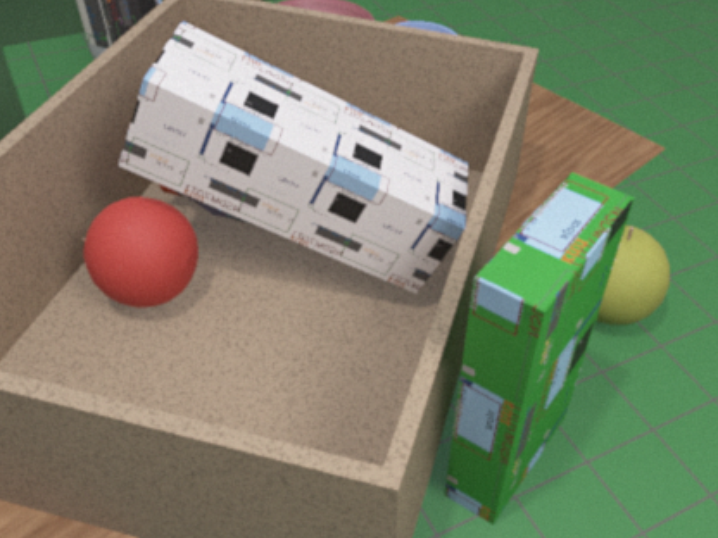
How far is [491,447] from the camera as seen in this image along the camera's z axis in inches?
15.06

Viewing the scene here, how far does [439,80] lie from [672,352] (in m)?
0.28

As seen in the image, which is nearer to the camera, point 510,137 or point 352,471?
point 352,471

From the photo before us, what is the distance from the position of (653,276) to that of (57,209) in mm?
408

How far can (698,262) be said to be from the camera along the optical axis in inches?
23.12

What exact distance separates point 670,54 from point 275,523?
2.327 feet

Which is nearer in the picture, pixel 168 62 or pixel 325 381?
pixel 168 62

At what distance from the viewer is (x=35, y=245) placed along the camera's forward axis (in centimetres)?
53.0

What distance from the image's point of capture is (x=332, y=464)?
1.054 feet

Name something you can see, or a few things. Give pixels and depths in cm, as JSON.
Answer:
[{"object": "box", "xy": [296, 161], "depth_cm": 47.1}]

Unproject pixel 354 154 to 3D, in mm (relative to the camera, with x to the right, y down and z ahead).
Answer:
(-2, -72, 489)

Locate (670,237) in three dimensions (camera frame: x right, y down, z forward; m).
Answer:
(0.257, -0.027, 0.610)

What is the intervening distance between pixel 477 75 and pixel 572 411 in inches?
11.06

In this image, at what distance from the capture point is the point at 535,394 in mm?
363

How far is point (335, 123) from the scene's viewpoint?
1.648 ft

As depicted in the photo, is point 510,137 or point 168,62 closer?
point 168,62

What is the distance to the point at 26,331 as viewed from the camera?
21.13 inches

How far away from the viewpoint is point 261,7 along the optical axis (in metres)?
0.63
